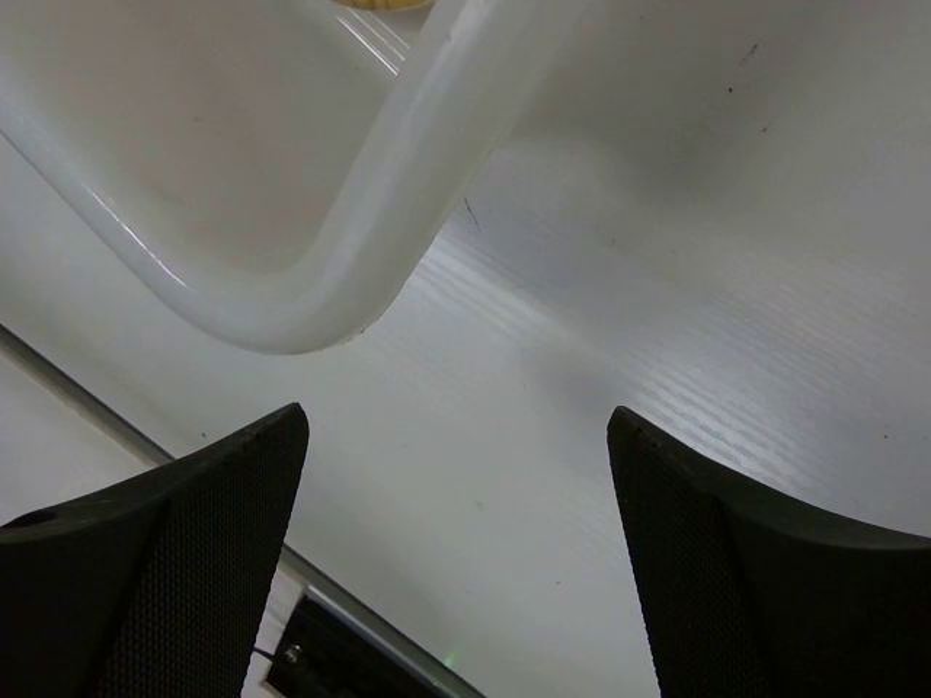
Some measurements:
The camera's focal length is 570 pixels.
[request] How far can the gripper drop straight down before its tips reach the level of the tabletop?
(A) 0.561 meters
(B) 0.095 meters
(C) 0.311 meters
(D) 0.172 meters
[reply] B
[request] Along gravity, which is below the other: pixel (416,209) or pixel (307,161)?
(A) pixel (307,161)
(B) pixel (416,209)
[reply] A
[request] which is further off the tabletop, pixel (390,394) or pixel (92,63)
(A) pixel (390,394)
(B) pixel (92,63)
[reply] B
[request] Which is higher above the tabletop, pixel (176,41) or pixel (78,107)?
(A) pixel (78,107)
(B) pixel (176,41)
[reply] A
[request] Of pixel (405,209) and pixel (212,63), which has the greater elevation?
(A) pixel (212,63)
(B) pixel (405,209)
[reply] B
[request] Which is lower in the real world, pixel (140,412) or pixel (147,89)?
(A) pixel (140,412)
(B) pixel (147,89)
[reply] A
